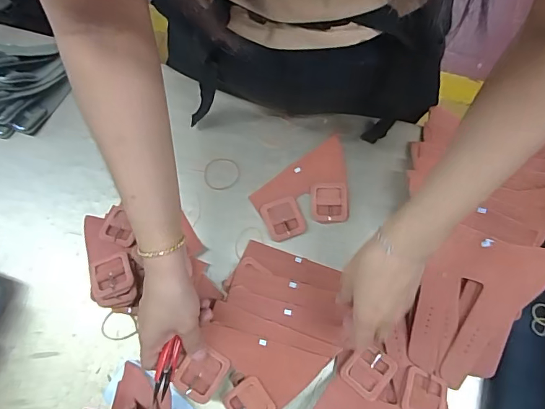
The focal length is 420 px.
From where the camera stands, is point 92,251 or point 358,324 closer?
point 358,324

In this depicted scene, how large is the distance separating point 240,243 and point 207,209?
0.062m

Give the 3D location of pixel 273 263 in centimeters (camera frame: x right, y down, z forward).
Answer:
(0.1, 7.2, 51.6)

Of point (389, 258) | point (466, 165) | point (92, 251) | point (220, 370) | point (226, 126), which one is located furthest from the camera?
point (226, 126)

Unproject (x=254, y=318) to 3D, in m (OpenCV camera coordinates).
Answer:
(-0.020, 0.129, 0.476)

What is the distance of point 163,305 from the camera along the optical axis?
39.5cm

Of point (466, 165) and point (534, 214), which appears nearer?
point (466, 165)

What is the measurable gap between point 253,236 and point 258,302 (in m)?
0.087

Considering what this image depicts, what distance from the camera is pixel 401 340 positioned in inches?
19.08

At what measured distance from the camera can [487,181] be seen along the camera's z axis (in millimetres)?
334

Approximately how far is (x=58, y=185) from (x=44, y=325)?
0.175 meters

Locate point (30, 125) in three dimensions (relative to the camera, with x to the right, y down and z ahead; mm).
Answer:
(-329, -107, 572)

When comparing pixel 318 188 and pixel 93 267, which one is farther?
pixel 318 188

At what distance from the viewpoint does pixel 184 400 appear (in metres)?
0.469

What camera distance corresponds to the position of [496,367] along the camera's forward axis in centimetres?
45.9

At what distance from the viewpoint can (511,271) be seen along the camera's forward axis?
1.541 feet

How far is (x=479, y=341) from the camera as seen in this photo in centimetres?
46.9

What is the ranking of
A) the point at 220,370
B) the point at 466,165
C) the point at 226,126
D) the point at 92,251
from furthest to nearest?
the point at 226,126 → the point at 92,251 → the point at 220,370 → the point at 466,165

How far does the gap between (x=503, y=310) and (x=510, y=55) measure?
282 mm

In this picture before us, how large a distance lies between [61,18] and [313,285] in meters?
0.360

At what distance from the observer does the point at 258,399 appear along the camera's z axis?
450mm

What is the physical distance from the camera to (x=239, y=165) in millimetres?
561

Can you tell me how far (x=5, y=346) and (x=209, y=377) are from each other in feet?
0.814
